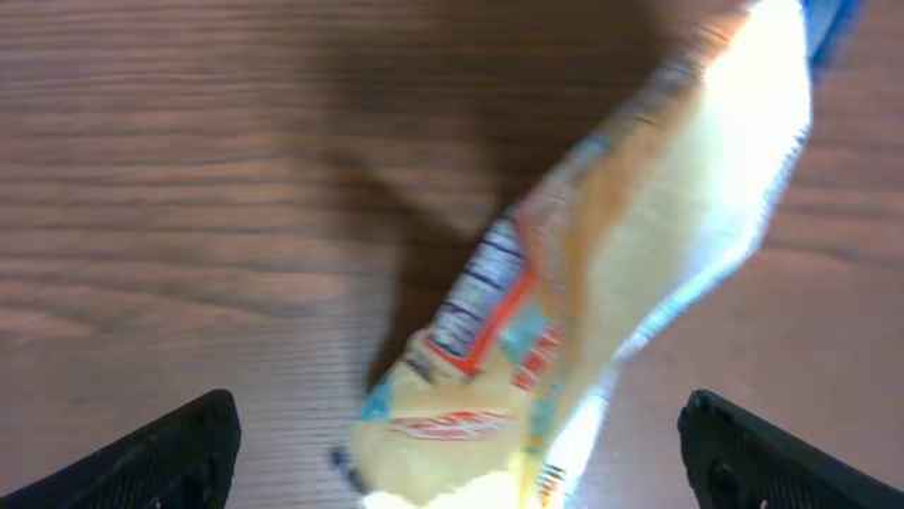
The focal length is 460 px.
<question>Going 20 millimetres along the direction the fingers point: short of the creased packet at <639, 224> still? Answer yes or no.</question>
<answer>yes</answer>
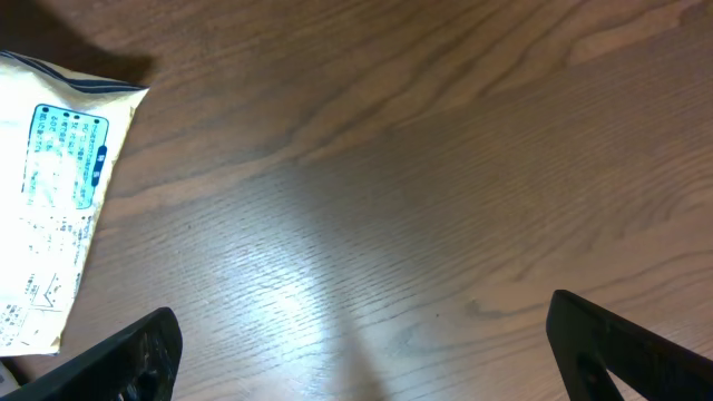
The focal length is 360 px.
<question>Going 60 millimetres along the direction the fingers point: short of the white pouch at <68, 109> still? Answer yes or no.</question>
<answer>yes</answer>
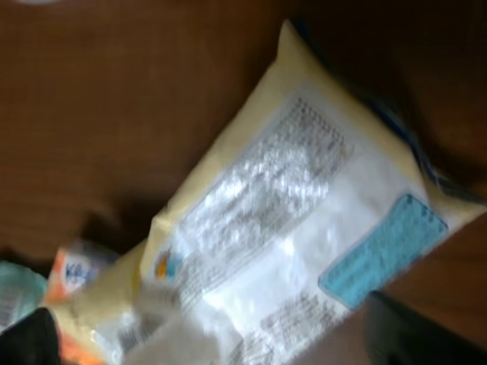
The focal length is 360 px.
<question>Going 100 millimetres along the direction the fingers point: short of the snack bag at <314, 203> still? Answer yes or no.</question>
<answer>no</answer>
